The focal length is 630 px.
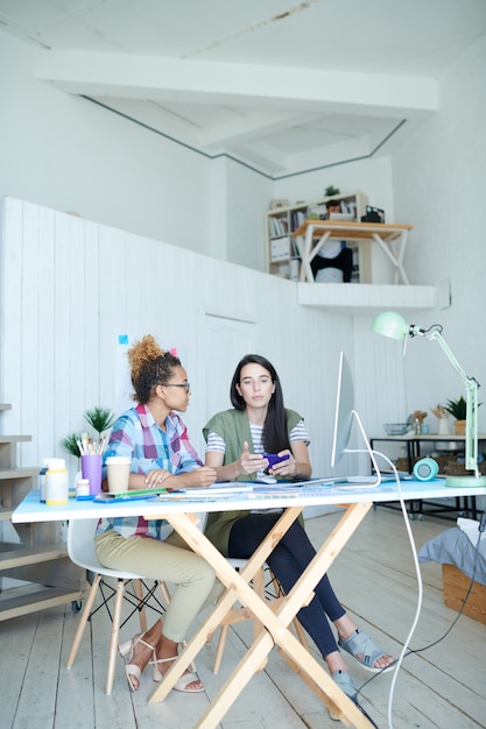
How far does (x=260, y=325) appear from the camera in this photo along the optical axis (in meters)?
6.00

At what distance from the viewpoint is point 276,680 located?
7.32 feet

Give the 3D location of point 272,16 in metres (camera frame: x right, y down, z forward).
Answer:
(0.23, -2.80, 5.10)

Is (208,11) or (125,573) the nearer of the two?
(125,573)

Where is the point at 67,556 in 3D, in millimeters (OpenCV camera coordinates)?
(-866, 943, 3121)

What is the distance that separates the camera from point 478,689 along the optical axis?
2.10 metres

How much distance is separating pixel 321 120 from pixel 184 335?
11.4 ft

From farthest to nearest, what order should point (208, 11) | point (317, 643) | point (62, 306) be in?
point (208, 11), point (62, 306), point (317, 643)

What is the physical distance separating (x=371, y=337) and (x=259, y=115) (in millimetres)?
2700

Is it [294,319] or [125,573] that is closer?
[125,573]

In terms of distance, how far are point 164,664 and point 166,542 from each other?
1.34 ft

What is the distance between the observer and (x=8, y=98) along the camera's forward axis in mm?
5160

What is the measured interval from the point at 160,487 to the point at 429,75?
18.8 ft

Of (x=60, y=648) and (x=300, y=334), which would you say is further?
(x=300, y=334)

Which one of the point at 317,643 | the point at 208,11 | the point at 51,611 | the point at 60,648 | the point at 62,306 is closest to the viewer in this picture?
the point at 317,643

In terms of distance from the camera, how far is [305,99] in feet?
19.4

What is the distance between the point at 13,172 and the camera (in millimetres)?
5145

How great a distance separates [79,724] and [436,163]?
6.03 metres

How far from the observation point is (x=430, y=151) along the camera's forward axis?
21.4ft

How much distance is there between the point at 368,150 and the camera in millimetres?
7523

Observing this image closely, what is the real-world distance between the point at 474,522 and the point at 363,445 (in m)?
4.23

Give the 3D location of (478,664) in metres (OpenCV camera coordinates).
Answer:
(0.86, 1.10, 2.33)

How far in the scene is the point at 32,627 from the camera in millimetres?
2953
